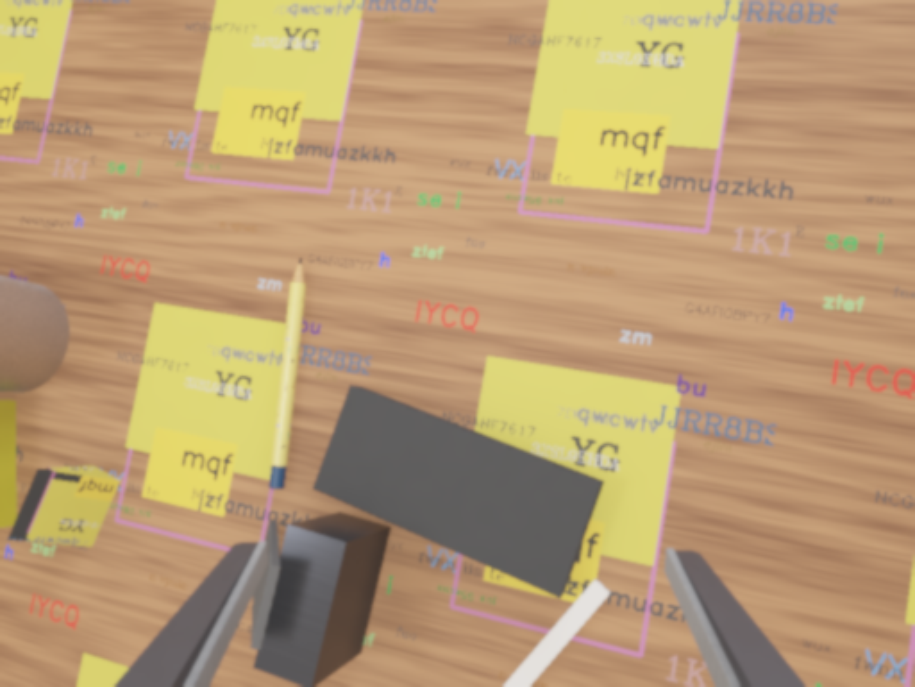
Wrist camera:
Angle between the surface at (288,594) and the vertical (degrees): 90°
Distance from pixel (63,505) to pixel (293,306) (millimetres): 187 mm
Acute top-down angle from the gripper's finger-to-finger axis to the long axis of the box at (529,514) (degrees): 20°
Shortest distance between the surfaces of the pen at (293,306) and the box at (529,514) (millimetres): 25 mm
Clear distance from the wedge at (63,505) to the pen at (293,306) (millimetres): 109 mm
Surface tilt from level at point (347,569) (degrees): 89°
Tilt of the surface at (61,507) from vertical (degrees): 27°
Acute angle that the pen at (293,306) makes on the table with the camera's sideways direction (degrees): 85°
